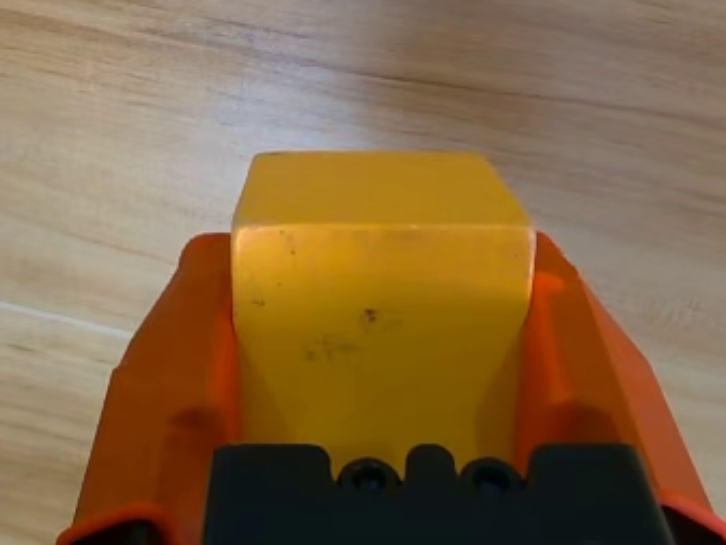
Q1. Determine the additional camera distance of the spot at pixel x=612, y=61 over the yellow cube at pixel x=384, y=272. (in centimetres)
A1. about 11.2cm

Q2. depth of the spot at pixel x=253, y=317
(in centimetres)
A2. about 11.8cm

Q3. distance from camera to the spot at pixel x=238, y=128 in centimetres?
A3. about 24.4cm

Q4. Where along the depth axis is the spot at pixel x=612, y=356, counting from the camera in centimetres?
A4. about 10.7cm

